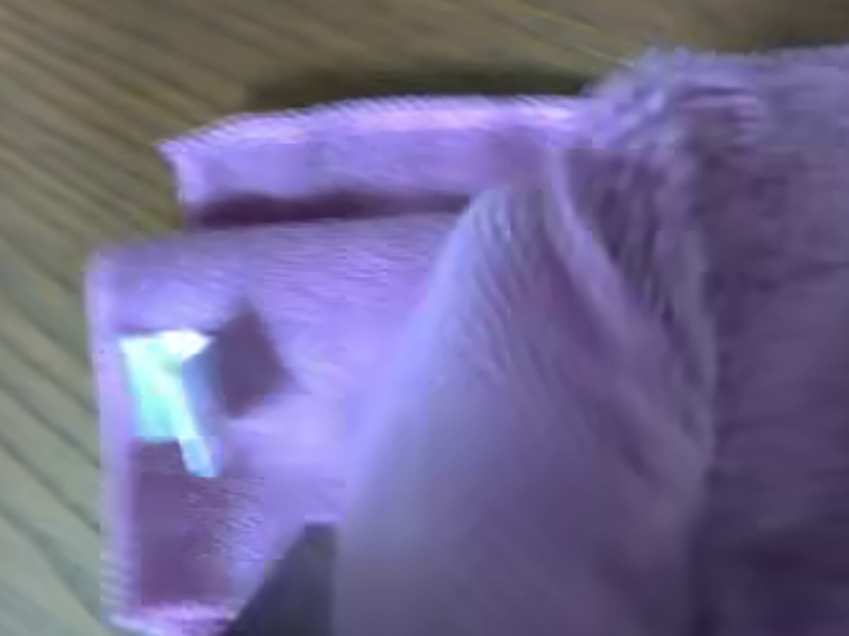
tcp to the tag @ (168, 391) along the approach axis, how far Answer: 5.5 cm
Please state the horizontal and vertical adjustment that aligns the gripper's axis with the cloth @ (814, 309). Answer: right 5.3 cm, up 2.1 cm
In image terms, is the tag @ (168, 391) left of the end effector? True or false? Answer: true
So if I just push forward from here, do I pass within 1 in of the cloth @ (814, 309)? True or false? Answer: false
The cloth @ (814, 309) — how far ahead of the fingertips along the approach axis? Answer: 2.9 cm
